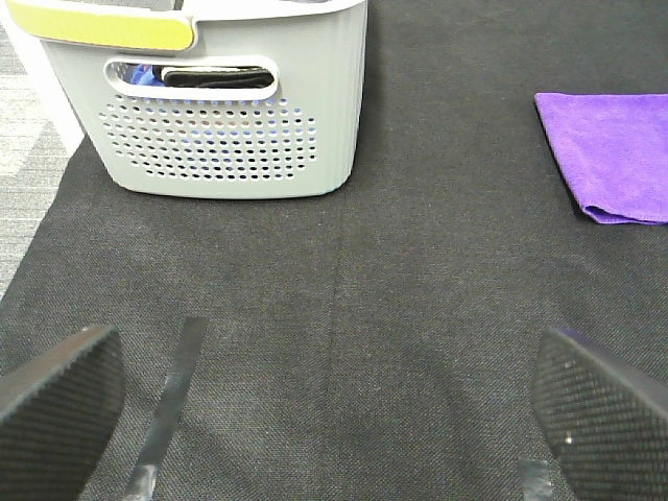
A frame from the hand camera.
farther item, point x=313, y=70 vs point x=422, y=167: Point x=422, y=167.
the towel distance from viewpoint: 472 mm.
